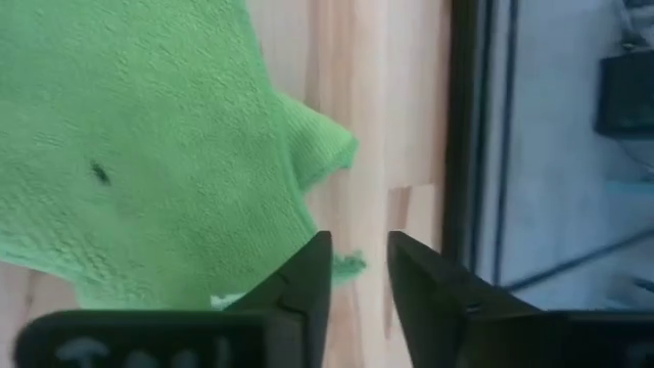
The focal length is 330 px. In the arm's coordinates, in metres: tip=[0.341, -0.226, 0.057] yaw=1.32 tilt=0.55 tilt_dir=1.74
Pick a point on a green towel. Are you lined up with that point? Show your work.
Green towel: at (165, 158)
Where the gripper would land: (298, 212)
Gap right in the picture ≈ -0.053 m
Gap up in the picture ≈ 0.026 m
Picture right, in the arm's axes = (cos(yaw), sin(yaw)) = (cos(1.32), sin(1.32)) = (0.248, 0.969)
Picture up, in the arm's axes = (-sin(yaw), cos(yaw)) = (-0.969, 0.248)
Move = gap right · picture right + gap up · picture up = -0.053 · (0.248, 0.969) + 0.026 · (-0.969, 0.248) = (-0.038, -0.045) m
Target = tip + move = (0.341, -0.226) + (-0.038, -0.045) = (0.303, -0.271) m
Distance to move = √((-0.038)² + (-0.045)²) = 0.059 m
Lined up (within 0.02 m)? 0.059 ≥ 0.02, so no
